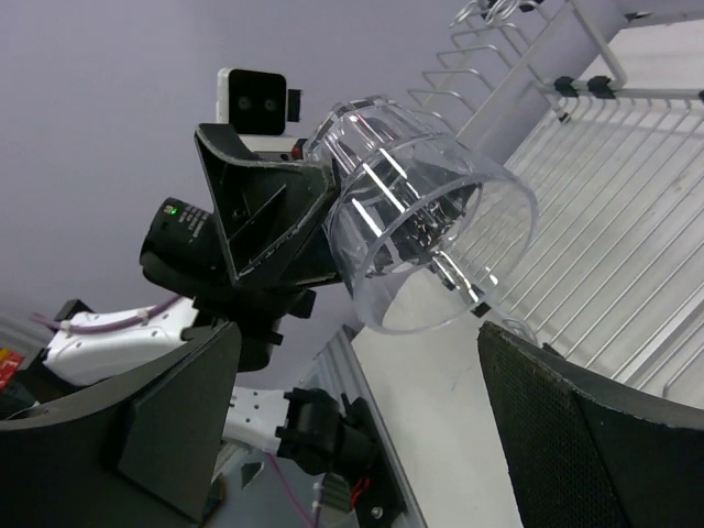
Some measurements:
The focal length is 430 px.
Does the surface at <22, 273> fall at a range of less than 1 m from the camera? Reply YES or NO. YES
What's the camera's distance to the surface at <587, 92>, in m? Close to 0.551 m.
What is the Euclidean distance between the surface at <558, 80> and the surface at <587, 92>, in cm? Best guess: 5.4 cm.
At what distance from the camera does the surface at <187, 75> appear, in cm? About 61.5 cm.
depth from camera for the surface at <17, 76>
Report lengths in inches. I'd say 22.5 in.
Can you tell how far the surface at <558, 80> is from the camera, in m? Estimated at 0.588 m.
